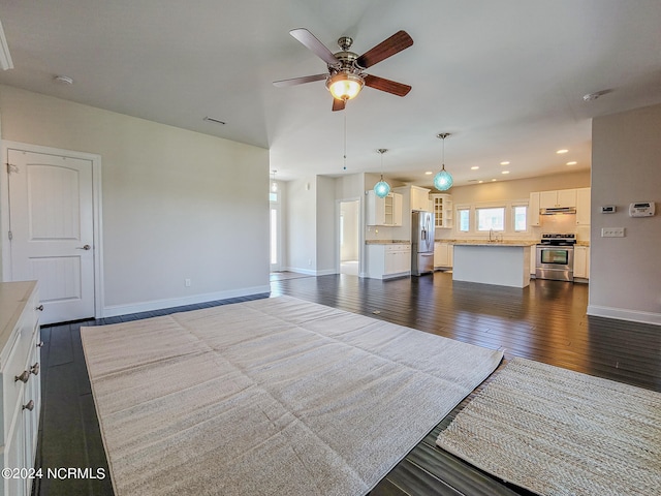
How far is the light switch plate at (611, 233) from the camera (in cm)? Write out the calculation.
Opposite edges: (601, 232), (625, 232)
Real size ≈ 32.7 cm
Size in pixels = 625 - 601 = 24 px
Focal length ≈ 300 px
Depth = focal length × real size / size in pixels = 300 × 32.7 / 24 = 408.8 cm
